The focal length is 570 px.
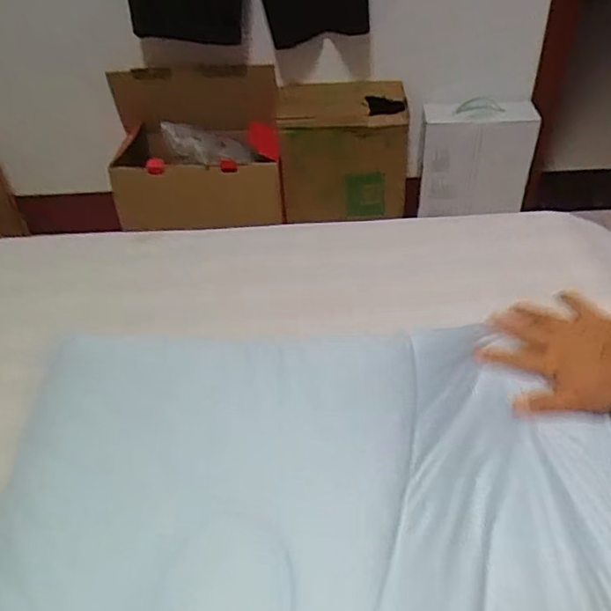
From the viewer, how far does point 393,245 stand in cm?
78.1

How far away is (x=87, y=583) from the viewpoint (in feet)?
1.286

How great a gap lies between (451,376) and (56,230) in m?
1.647

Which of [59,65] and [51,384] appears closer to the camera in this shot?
[51,384]

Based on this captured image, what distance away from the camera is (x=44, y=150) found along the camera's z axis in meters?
1.810

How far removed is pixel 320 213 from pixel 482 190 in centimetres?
48.2

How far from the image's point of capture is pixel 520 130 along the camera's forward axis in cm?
149.7

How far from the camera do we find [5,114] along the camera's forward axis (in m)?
1.699

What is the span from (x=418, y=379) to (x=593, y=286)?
323 mm

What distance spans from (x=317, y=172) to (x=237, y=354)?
3.483 feet

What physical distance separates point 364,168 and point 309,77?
0.350 metres

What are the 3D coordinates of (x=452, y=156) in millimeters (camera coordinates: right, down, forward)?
(396, -403, 1526)

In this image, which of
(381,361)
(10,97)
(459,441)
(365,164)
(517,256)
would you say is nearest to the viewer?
(459,441)

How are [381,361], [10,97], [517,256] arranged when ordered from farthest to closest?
[10,97] > [517,256] > [381,361]

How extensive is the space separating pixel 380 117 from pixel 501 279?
2.585 ft

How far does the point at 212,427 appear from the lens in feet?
1.566

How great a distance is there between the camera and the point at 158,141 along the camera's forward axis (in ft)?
4.984

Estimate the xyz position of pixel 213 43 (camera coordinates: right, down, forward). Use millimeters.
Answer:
(-232, -662, 1427)

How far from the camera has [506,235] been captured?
0.771 metres

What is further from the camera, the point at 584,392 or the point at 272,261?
the point at 272,261

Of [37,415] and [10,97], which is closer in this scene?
[37,415]

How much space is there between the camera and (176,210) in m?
1.603

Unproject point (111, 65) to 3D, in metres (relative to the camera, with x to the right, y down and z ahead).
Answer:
(-0.547, -0.676, 1.592)
